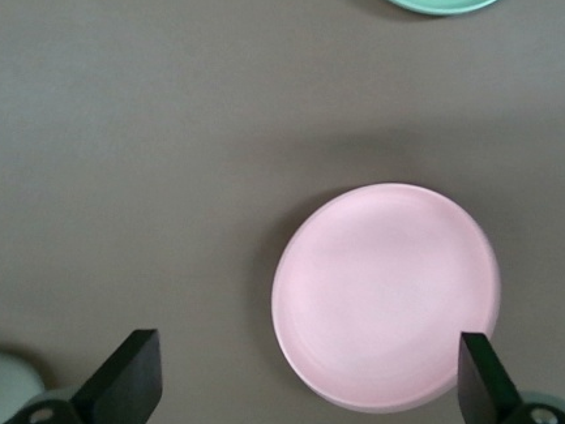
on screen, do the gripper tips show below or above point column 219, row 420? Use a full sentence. In the image, the gripper tips are above point column 219, row 420.
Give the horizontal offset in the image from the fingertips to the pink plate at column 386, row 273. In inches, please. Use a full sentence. The side-to-side move that centers the gripper on the pink plate at column 386, row 273 is 2.0 in to the right.
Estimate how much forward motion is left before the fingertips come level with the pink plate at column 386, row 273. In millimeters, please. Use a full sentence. The gripper's remaining advance to be level with the pink plate at column 386, row 273 is 290 mm.
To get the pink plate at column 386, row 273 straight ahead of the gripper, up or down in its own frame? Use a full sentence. In the tool frame, pointing straight at the pink plate at column 386, row 273 requires the gripper to move down.
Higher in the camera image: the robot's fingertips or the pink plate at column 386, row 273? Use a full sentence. The pink plate at column 386, row 273 is higher in the camera image.
